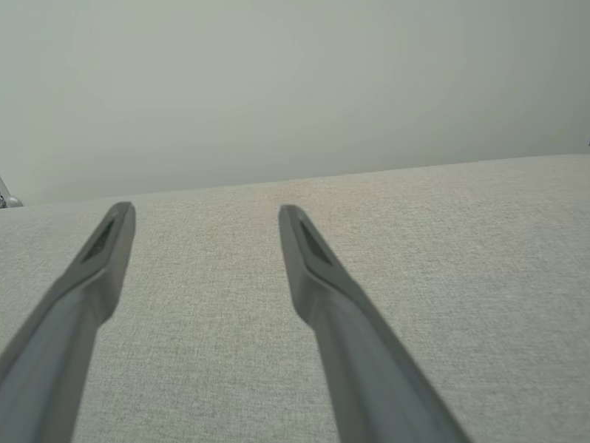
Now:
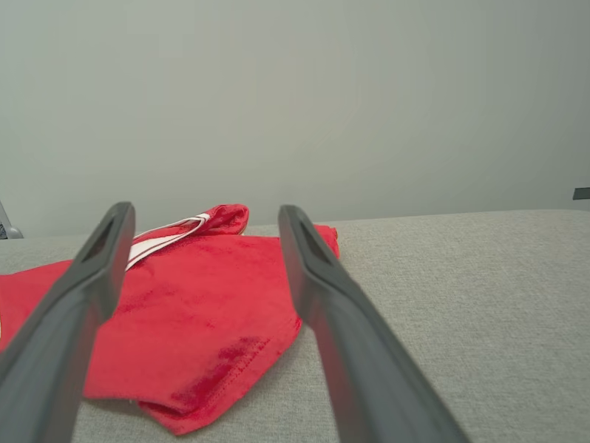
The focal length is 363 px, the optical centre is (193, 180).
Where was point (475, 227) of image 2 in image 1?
[489, 175]
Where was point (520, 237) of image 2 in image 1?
[537, 184]
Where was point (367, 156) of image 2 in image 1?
[373, 107]
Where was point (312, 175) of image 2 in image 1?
[315, 130]
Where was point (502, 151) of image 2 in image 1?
[517, 95]
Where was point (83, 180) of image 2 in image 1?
[78, 145]
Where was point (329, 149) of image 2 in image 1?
[333, 100]
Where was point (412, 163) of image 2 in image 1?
[421, 112]
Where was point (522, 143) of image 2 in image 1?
[538, 86]
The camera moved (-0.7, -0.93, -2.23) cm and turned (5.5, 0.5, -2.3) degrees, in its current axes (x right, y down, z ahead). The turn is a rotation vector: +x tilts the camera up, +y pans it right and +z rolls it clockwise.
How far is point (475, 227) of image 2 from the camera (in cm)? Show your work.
Match in image 1: (489, 175)
Lens distortion: too large to triangulate
Depth ≈ 39.7 cm
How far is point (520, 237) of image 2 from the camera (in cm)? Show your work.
Match in image 1: (537, 184)
Lens distortion: too large to triangulate
Depth ≈ 36.4 cm
